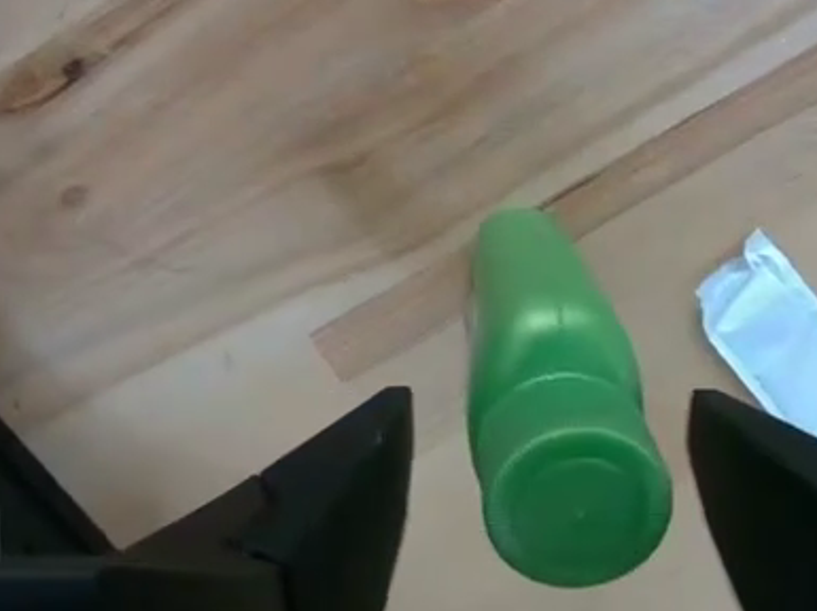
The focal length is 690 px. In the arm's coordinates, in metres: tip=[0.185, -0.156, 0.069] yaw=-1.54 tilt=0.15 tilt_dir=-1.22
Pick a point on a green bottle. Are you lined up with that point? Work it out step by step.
Green bottle: pixel (576, 489)
Where the gripper would land: (547, 424)
Error right in the picture ≈ -0.005 m, after correcting for the viewing angle (in raw pixels, the point is right of the landing spot)
Error up in the picture ≈ 0.008 m, after correcting for the viewing angle (in raw pixels, the point is below the landing spot)
Picture right, in the arm's axes = (cos(yaw), sin(yaw)) = (cos(-1.54), sin(-1.54)) = (0.031, -1.000)
Picture up, in the arm's axes = (-sin(yaw), cos(yaw)) = (1.000, 0.031)
Move = error right * picture right + error up * picture up = -0.005 * (0.031, -1.000) + 0.008 * (1.000, 0.031) = (0.008, 0.005) m
New position = tip + move = (0.185, -0.156) + (0.008, 0.005) = (0.193, -0.151) m
Length of the move = sqrt(0.008^2 + 0.005^2) = 0.009 m
Lined up (within 0.02 m)? 0.009 < 0.02, so yes
